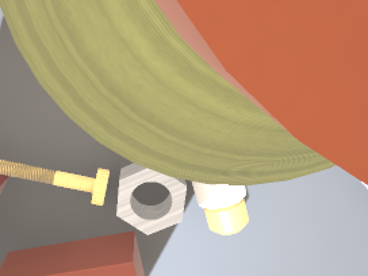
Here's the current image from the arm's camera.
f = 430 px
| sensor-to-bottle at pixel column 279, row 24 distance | 0.011 m |
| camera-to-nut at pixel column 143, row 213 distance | 0.171 m |
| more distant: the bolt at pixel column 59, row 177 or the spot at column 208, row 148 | The bolt at pixel column 59, row 177 |
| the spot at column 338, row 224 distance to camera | 0.188 m |
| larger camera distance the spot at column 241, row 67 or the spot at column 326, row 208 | The spot at column 326, row 208 |
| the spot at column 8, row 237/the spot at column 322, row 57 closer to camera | The spot at column 322, row 57 |
